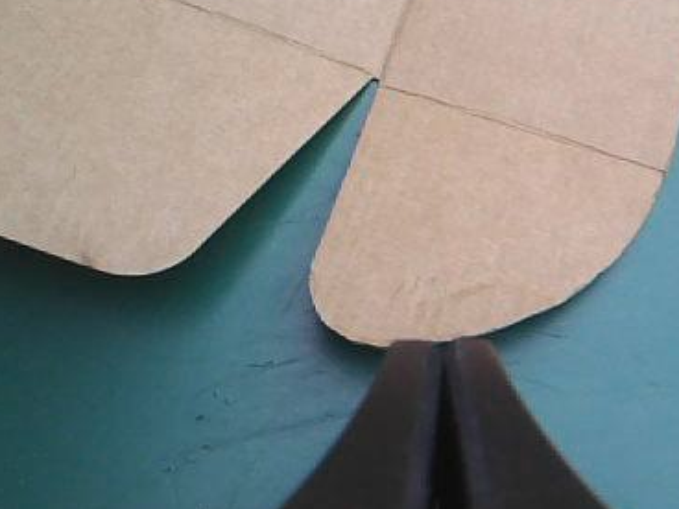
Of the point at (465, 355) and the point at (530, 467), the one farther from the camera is the point at (465, 355).
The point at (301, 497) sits 3.3 inches from the camera.
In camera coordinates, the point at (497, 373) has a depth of 4.2 inches.
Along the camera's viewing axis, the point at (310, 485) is 3.4 inches out.
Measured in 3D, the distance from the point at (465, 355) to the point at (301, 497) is 1.4 inches.
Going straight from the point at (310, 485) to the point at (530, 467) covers 0.8 inches.
